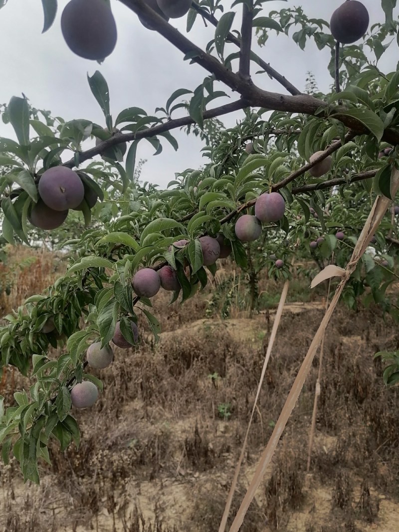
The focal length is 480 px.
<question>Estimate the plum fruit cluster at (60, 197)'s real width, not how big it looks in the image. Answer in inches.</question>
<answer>It measures about 3 in.</answer>
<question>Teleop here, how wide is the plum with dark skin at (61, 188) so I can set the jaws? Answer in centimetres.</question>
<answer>Approximately 5 cm.</answer>
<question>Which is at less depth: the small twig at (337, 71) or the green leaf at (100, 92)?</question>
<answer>Should be the green leaf.</answer>
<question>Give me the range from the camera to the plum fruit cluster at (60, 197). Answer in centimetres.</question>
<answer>I'd say 49 cm.</answer>
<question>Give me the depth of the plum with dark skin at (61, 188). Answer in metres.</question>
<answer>About 0.50 m.</answer>
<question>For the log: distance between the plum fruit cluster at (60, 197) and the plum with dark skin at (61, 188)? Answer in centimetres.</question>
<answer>Close to 1 cm.</answer>
